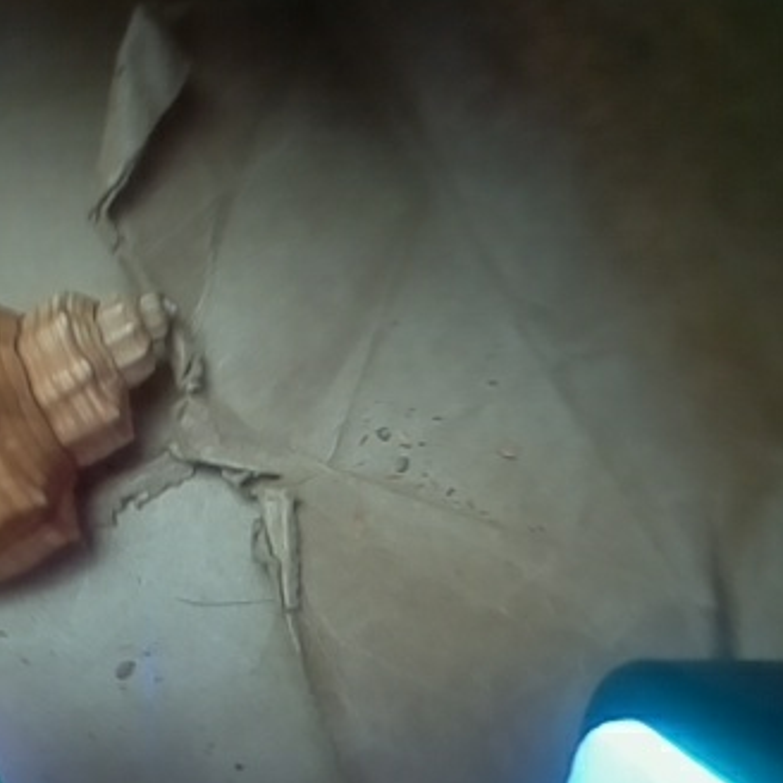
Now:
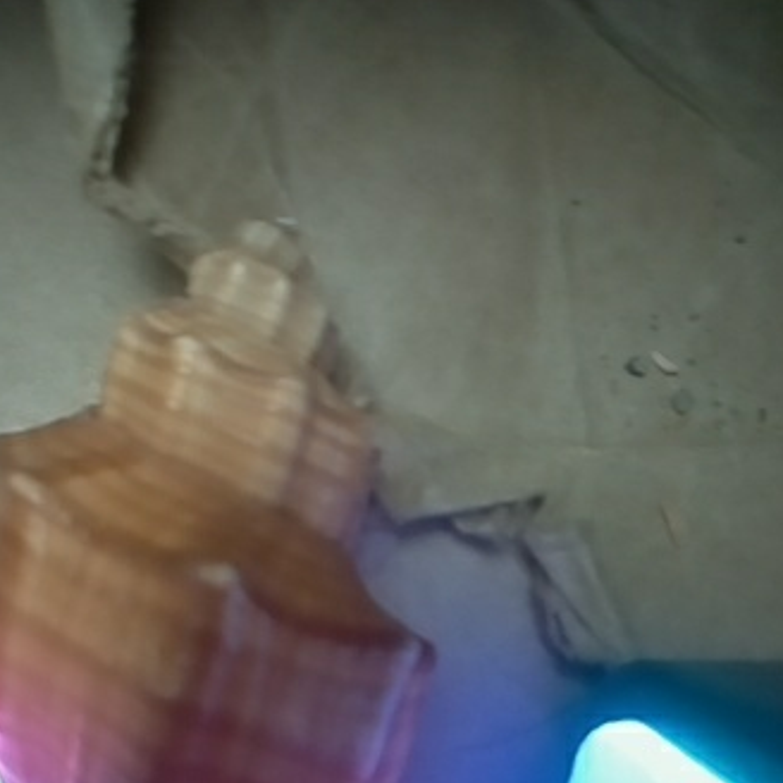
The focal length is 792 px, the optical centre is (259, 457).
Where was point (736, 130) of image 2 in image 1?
[519, 314]
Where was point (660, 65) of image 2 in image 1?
[487, 257]
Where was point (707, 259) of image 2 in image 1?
[460, 386]
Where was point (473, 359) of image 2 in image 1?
[284, 389]
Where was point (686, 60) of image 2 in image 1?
[506, 260]
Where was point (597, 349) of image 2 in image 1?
[362, 413]
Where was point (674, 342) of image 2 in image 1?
[412, 427]
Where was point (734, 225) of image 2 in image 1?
[488, 372]
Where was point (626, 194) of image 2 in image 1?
[426, 329]
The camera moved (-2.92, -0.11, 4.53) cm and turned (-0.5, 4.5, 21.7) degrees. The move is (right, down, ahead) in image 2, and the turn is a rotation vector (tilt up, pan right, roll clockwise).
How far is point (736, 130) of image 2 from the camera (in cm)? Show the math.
In image 1: (519, 314)
Lens distortion: too large to triangulate
Depth by eye ≈ 7.7 cm
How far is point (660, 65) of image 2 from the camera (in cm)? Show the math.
In image 1: (487, 257)
Lens distortion: too large to triangulate
Depth by eye ≈ 7.7 cm
